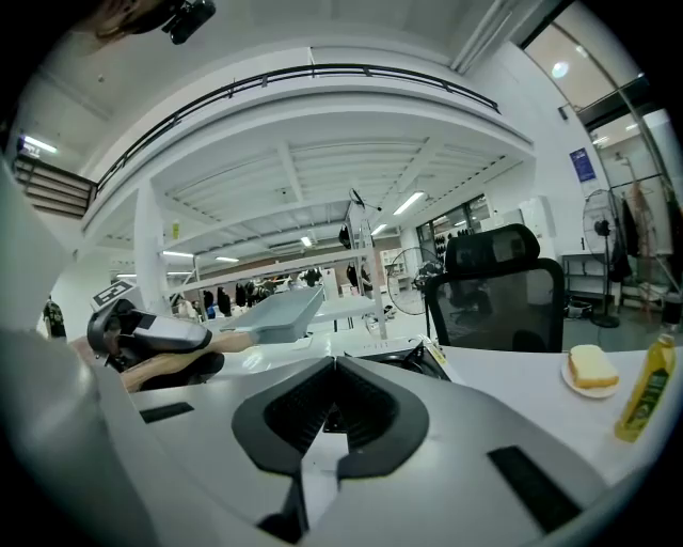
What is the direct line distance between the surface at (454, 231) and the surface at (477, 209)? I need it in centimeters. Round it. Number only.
88

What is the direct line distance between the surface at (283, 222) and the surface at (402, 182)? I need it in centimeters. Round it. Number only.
252

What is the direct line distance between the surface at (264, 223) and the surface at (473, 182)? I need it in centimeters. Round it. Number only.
434

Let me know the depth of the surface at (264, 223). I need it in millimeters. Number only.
1340

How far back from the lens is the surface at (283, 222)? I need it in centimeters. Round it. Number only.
144

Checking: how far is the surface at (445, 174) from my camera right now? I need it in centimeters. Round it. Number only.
264

